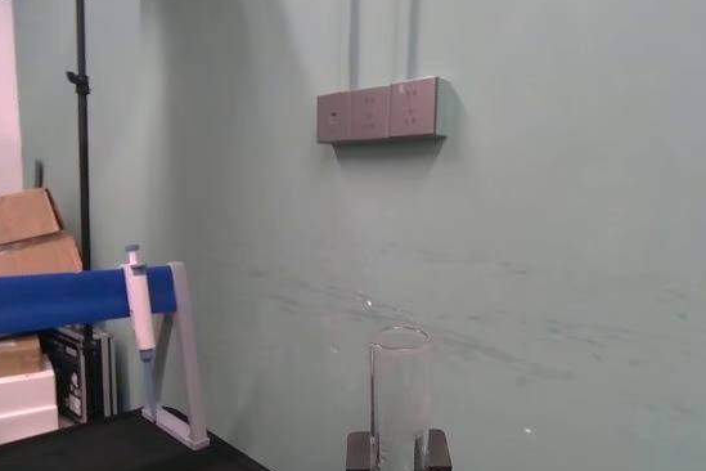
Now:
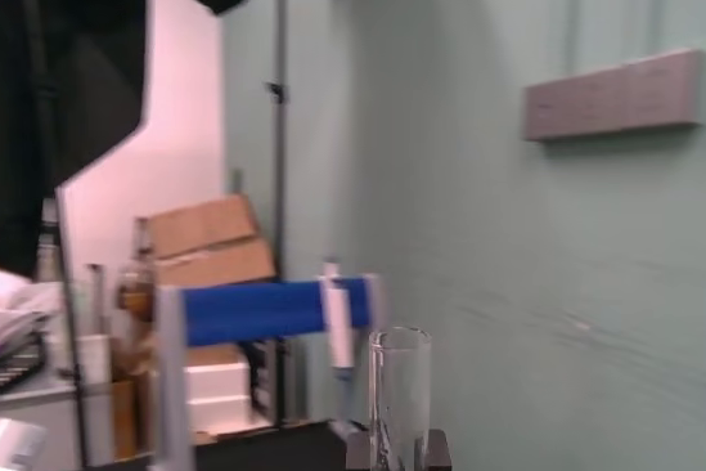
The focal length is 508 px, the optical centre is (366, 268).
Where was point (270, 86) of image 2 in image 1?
[74, 76]
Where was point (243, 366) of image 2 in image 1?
[50, 375]
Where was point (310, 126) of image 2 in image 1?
[121, 120]
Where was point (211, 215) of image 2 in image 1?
[5, 211]
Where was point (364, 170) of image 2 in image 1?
[178, 166]
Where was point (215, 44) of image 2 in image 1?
[5, 19]
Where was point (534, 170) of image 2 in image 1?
[328, 169]
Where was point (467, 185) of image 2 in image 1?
[274, 182]
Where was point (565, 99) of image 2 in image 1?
[348, 109]
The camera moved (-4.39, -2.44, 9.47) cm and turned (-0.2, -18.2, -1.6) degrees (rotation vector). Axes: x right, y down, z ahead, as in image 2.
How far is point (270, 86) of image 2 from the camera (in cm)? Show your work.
Match in image 1: (74, 76)
Lens distortion: small
Corrected for the turn = (74, 76) rotated by (0.2, 18.2, 1.6) degrees = (265, 91)
Shift in x = 265 - 270 = -5 px, too small to triangulate
Estimated depth ≈ 108.3 cm
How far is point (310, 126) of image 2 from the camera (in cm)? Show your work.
Match in image 1: (121, 120)
Lens distortion: small
Corrected for the turn = (121, 120) rotated by (0.2, 18.2, 1.6) degrees = (302, 127)
Shift in x = 302 - 310 = -8 px, too small to triangulate
Estimated depth ≈ 164.8 cm
